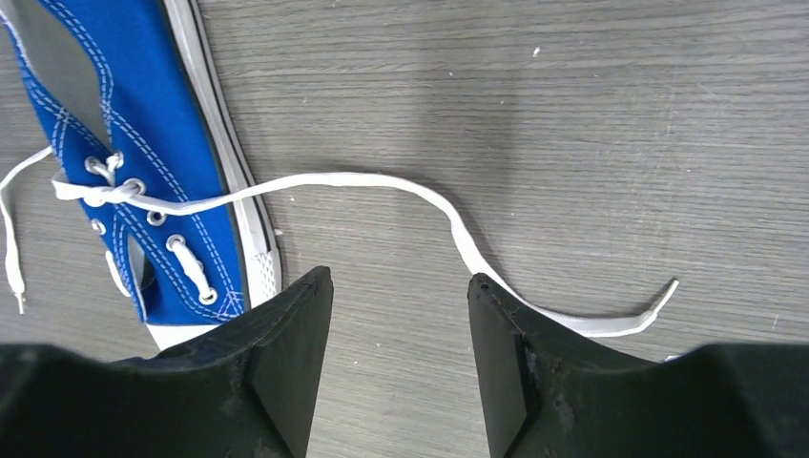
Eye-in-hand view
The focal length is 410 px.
What's the along-axis gap between the gripper tips and the blue shoe @ column 122, row 83? Reply in plain English. Answer: The remaining forward travel before the fingers are even with the blue shoe @ column 122, row 83 is 9.6 cm.
For alignment with the metal eyelet @ column 155, row 218, is a left correction of the hand required? Answer yes or no. Answer: yes
How far laterally do the gripper fingers have to travel to be aligned with the blue shoe @ column 122, row 83? Reply in plain English. Answer: The lateral shift required before the jaws line up with the blue shoe @ column 122, row 83 is 13.3 cm to the left.
